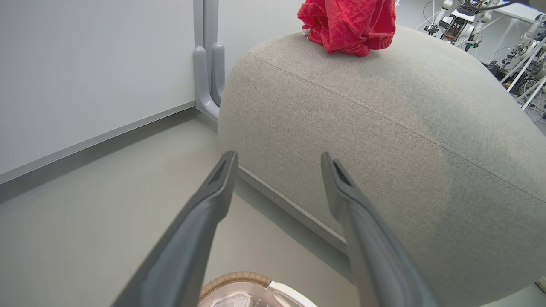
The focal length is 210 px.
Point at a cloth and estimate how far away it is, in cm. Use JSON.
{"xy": [349, 26], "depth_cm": 29.2}
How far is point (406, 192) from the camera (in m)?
0.273
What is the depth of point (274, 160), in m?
0.380
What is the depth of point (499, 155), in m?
0.239
